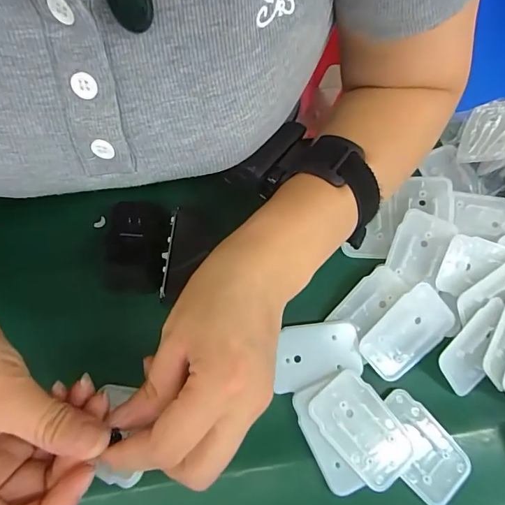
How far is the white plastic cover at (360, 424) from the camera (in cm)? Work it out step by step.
Edge pixels: (325, 386), (401, 473)
Real size: about 7.8 cm
Size in pixels = sqrt((401 - 325)^2 + (473 - 386)^2) = 116 px
Focal length: about 400 px
Depth = focal length * real size / size in pixels = 400 * 7.8 / 116 = 26.9 cm
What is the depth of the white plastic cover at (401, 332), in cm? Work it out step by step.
Edge pixels: (370, 365), (442, 299)
Real size: about 7.1 cm
Size in pixels = sqrt((442 - 370)^2 + (365 - 299)^2) = 98 px
Depth = focal length * real size / size in pixels = 400 * 7.1 / 98 = 29.0 cm
